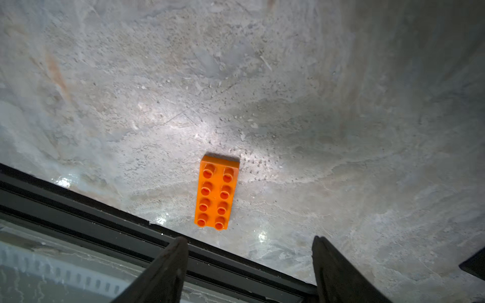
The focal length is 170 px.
Prompt: how far do the fingers have to go forward to get to the flat orange brick
(A) 1.3 inches (B) 2.1 inches
Response: B

Prompt: In this wrist-cam shot, is the flat orange brick right of the fingers?
(A) No (B) Yes
Response: A

